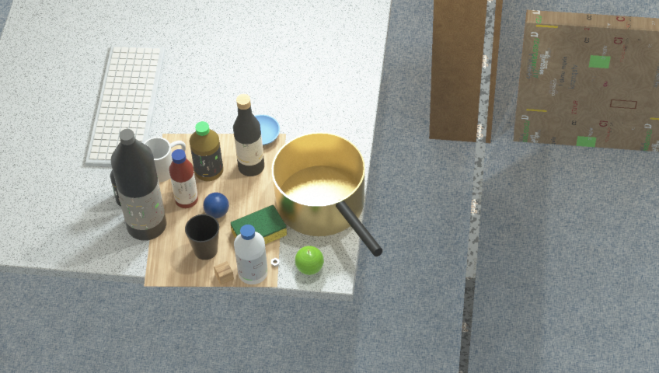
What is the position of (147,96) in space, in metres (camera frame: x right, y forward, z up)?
(-0.423, 3.465, 0.208)

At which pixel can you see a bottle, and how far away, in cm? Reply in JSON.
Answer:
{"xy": [183, 180], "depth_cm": 320.4}

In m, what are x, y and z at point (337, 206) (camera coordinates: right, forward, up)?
(0.017, 3.137, -0.042)

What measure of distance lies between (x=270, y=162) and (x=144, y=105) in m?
0.337

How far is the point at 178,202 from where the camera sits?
327.4 cm

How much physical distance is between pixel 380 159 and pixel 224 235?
3.946 feet

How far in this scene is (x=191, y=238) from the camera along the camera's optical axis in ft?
10.278

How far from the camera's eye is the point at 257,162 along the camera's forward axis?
3.299 m

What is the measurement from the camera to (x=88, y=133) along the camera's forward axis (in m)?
3.423

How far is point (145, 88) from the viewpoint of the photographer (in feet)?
11.408

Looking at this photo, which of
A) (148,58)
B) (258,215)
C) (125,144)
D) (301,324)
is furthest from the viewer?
(301,324)

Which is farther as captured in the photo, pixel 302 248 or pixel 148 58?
pixel 148 58

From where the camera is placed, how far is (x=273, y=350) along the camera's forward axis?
398.6cm

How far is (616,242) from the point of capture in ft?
13.650

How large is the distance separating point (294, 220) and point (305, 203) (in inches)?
3.31

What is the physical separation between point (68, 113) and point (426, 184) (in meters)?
1.232

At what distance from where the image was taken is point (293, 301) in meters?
4.077

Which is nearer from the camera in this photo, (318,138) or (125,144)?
(125,144)
